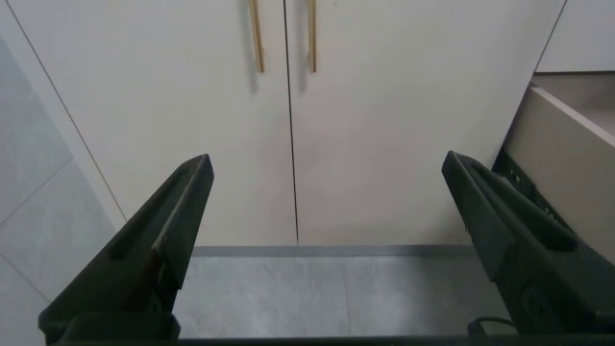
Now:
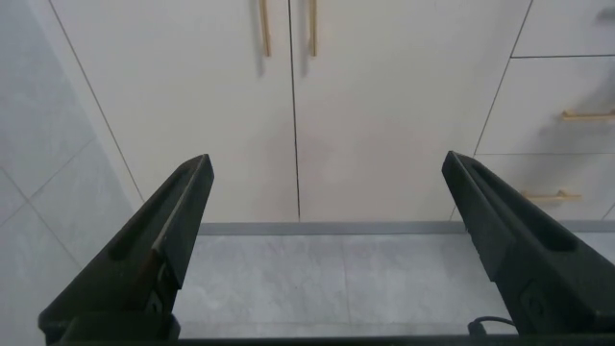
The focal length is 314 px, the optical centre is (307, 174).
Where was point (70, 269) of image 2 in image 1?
[40, 308]
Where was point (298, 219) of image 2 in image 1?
[296, 242]
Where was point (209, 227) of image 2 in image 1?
[201, 249]
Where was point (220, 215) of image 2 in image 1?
[213, 238]
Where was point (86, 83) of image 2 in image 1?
[58, 100]
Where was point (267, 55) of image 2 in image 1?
[261, 71]
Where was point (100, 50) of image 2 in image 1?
[72, 64]
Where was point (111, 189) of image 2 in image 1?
[92, 214]
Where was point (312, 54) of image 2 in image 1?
[312, 69]
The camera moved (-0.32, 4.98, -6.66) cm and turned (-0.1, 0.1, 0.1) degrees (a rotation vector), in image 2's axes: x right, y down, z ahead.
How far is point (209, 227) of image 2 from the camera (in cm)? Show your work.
Match in image 1: (201, 249)
Lens distortion: small
Without the rotation = (201, 249) rotated by (0.1, -0.1, -0.1) degrees = (201, 249)
Parallax in y = 249 − 227 = 22 px
Pixels from centre = 249 − 174 = 75 px
Depth = (focal length × move down − pixels from centre × move ahead) / parallax = (314 × 4.98 − 75 × (-6.66)) / 22 = (1563.72 − (-499.5)) / 22 = 2063.22 / 22 = 93.8 cm
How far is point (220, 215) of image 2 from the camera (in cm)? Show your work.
Match in image 1: (213, 238)
Lens distortion: small
Without the rotation = (213, 238) rotated by (0.1, -0.1, -0.1) degrees = (213, 238)
Parallax in y = 238 − 215 = 23 px
Pixels from centre = 238 − 174 = 64 px
Depth = (focal length × move down − pixels from centre × move ahead) / parallax = (314 × 4.98 − 64 × (-6.66)) / 23 = (1563.72 − (-426.24)) / 23 = 1989.96 / 23 = 86.5 cm
